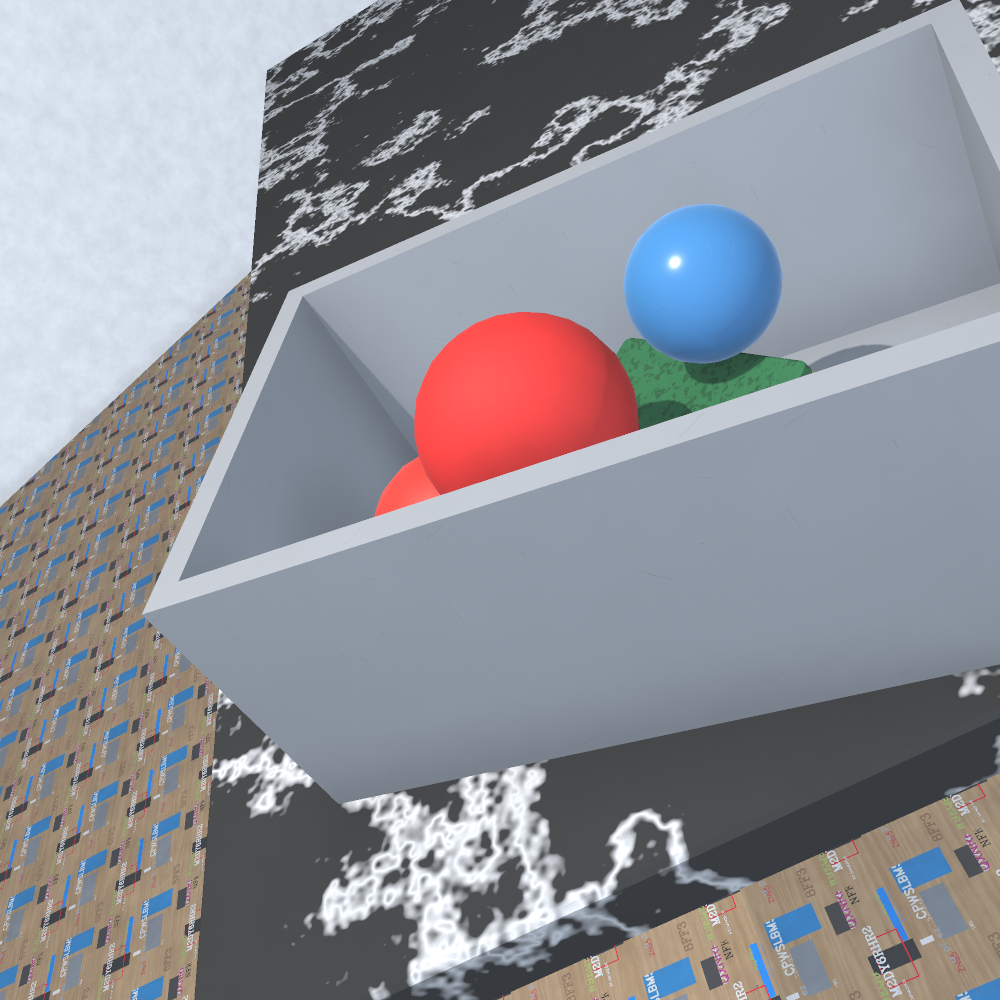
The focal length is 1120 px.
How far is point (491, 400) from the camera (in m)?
0.360
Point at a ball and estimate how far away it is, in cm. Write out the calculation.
Location: (703, 283)
Edges: (646, 340), (760, 226)
Span in pixels = √((760 - 646)² + (340 - 226)²) = 161 px
Physical span ≈ 5.5 cm
Depth = focal length × physical span / span in pixels = 1120 × 5.5 / 161 = 38.3 cm
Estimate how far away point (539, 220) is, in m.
0.470
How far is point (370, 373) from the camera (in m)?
0.534
